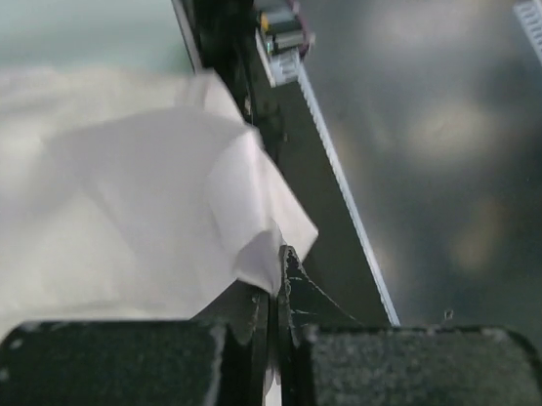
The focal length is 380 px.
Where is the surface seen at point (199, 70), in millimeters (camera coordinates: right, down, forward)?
(-85, -158, 460)

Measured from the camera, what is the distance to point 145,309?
15.17 inches

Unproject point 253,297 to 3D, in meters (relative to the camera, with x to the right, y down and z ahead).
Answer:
(-0.004, 0.023, 0.093)

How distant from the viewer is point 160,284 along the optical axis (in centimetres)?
39.3

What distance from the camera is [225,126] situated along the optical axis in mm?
430

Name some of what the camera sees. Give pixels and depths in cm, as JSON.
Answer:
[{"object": "white shirt", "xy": [148, 197], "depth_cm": 41.0}]

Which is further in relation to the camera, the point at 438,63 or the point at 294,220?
the point at 438,63

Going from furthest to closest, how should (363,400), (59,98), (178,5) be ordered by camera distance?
(178,5) > (59,98) > (363,400)

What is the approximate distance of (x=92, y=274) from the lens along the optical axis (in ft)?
1.27

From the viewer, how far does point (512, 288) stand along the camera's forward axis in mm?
438

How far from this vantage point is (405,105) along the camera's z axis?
1.579ft

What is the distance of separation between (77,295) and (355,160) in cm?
33.6

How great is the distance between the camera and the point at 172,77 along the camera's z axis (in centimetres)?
45.2

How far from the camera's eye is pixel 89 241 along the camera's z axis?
394 millimetres

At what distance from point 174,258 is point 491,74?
475 millimetres

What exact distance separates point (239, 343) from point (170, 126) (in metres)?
0.41

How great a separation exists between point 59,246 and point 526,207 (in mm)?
542
